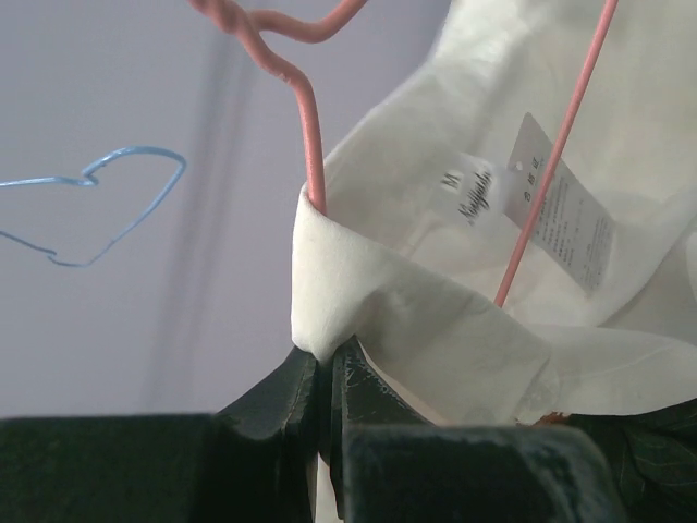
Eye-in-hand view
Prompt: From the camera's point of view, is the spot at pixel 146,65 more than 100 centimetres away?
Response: nope

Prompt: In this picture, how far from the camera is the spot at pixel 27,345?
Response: Somewhere near 56 centimetres.

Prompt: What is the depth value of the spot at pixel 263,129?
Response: About 64 centimetres.

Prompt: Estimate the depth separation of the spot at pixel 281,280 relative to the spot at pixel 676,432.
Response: 47 centimetres, approximately.

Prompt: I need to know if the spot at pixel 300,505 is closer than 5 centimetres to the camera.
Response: nope

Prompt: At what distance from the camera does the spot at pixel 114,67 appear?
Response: Somewhere near 54 centimetres.

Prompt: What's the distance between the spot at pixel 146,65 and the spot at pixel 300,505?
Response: Roughly 63 centimetres.

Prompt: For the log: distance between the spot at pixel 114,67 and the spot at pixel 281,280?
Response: Roughly 38 centimetres in a straight line.

